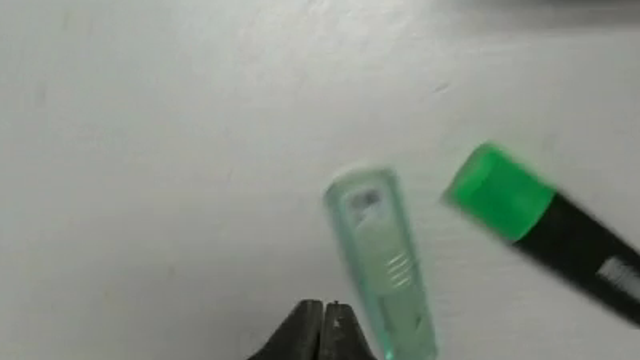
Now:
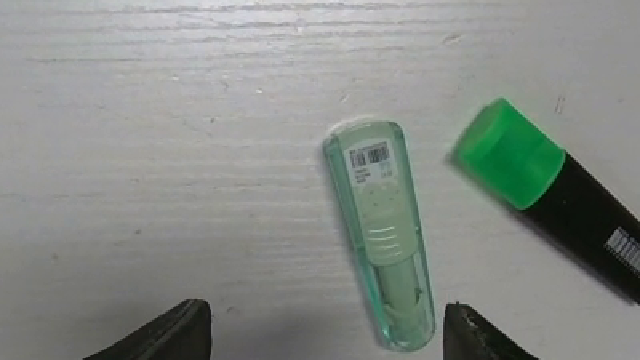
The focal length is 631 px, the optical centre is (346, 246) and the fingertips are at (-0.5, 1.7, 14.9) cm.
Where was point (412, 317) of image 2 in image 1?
[413, 341]
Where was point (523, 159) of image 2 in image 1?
[510, 197]
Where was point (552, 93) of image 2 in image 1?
[544, 132]
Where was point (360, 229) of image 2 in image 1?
[361, 264]
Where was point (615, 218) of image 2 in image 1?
[608, 249]
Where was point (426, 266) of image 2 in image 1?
[424, 296]
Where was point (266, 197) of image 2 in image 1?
[279, 236]
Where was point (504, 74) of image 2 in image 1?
[495, 117]
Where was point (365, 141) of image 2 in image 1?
[360, 188]
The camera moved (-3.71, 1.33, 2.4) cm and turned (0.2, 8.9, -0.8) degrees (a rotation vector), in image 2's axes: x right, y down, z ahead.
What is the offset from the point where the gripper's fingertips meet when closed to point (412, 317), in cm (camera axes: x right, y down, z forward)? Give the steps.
Same point in image 1: (413, 341)
Lens distortion: small
With the camera's turn undone = (413, 341) rotated by (-0.2, -8.9, 0.8) degrees = (313, 343)
Disparity in x = 313 − 412 = -99 px
Pixels from centre = 313 − 346 = -33 px
Depth = (focal length × move right − pixels from centre × move ahead) / disparity = (631 × (-3.71) − (-33) × 2.4) / (-99) = (-2341.01 − (-79.2)) / (-99) = -2261.81 / (-99) = 22.8 cm
Right of the camera = (x − centre x) × depth / focal length = (412 − 346) × 22.8 / 631 = 2.4 cm
Down from the camera = (y − centre y) × depth / focal length = (317 − 246) × 22.8 / 631 = 2.6 cm
Offset = (right, down, depth) − fingertips = (2.4, 2.6, 22.8) − (-0.5, 1.7, 14.9) = (2.9, 0.9, 7.9) cm
Between the fingers? no
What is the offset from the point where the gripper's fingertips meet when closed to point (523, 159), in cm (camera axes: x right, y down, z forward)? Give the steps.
Same point in image 1: (510, 197)
Lens distortion: small
With the camera's turn undone = (510, 197) rotated by (-0.2, -8.9, 0.8) degrees = (409, 202)
Disparity in x = 409 − 523 = -114 px
Pixels from centre = 409 − 346 = 63 px
Depth = (focal length × move right − pixels from centre × move ahead) / disparity = (631 × (-3.71) − 63 × 2.4) / (-114) = (-2341.01 − 151.2) / (-114) = -2492.21 / (-114) = 21.9 cm
Right of the camera = (x − centre x) × depth / focal length = (523 − 346) × 21.9 / 631 = 6.1 cm
Down from the camera = (y − centre y) × depth / focal length = (159 − 246) × 21.9 / 631 = -3.0 cm
Offset = (right, down, depth) − fingertips = (6.1, -3.0, 21.9) − (-0.5, 1.7, 14.9) = (6.6, -4.7, 7.0) cm
Between the fingers? no
